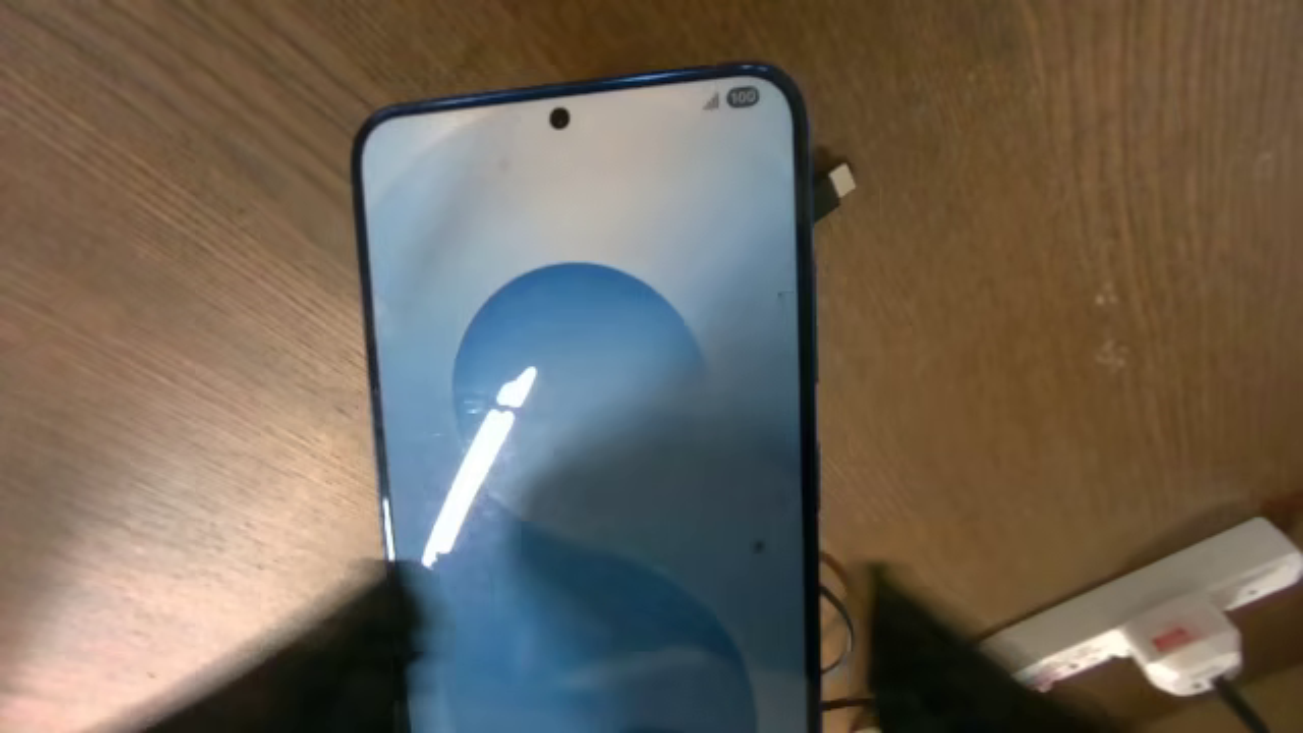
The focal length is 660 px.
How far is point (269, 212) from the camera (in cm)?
15.6
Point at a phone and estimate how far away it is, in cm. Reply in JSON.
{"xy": [585, 210], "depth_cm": 8.2}
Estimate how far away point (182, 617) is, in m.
0.252
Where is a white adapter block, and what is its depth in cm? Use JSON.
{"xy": [1242, 567], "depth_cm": 37.1}
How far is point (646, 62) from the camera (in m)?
0.150
